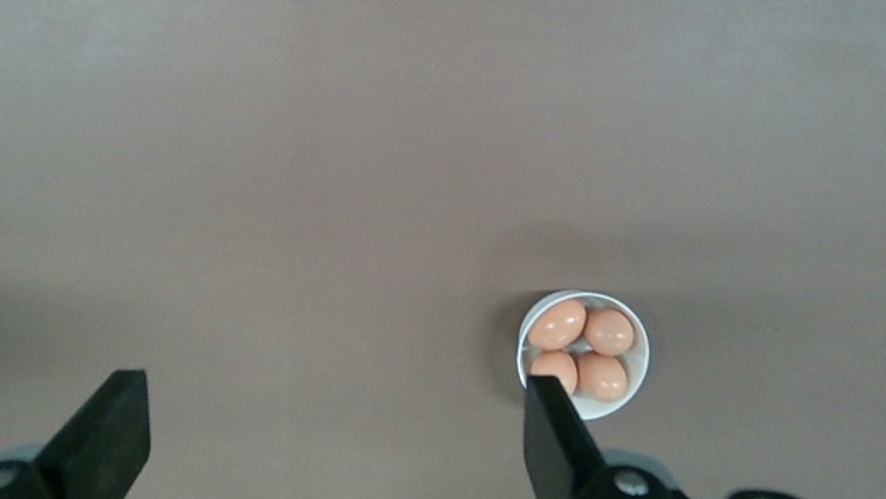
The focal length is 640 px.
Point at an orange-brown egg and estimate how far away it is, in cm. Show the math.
Position in the image: (552, 363)
Opposite edges: (537, 356), (577, 379)
Span in the image = √((577 − 537)² + (379 − 356)²) = 46 px
True span ≈ 4.0 cm
Distance = focal length × true span / span in the image = 640 × 4.0 / 46 = 55.7 cm
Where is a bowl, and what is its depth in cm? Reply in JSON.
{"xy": [636, 358], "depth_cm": 58.6}
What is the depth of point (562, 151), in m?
0.598
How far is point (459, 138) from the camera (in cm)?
59.5
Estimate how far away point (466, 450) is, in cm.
62.8
